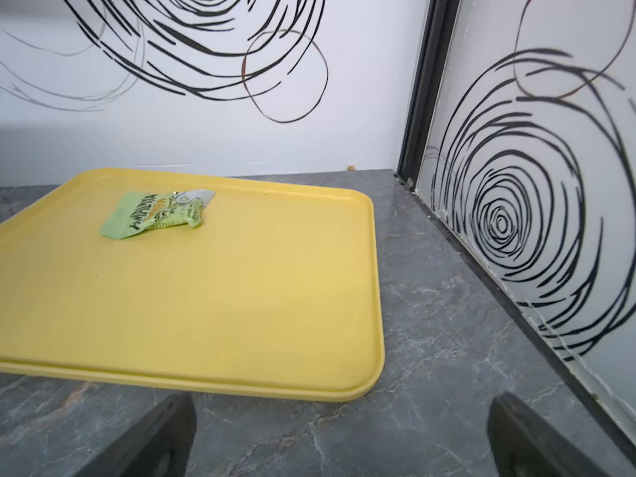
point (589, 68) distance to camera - 24.6 cm.
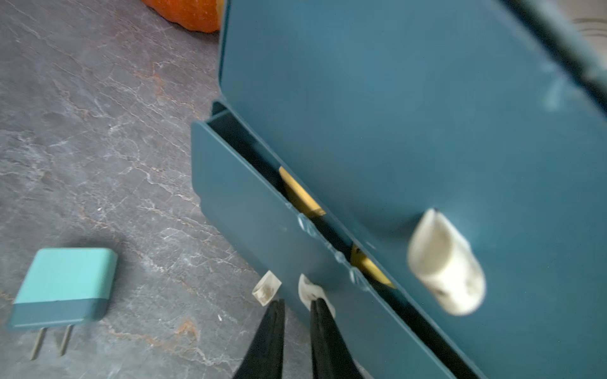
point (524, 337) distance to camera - 6.5 cm.
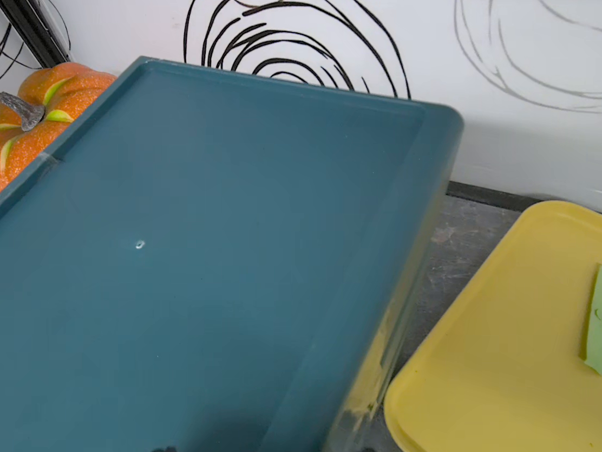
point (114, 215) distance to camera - 15.3 cm.
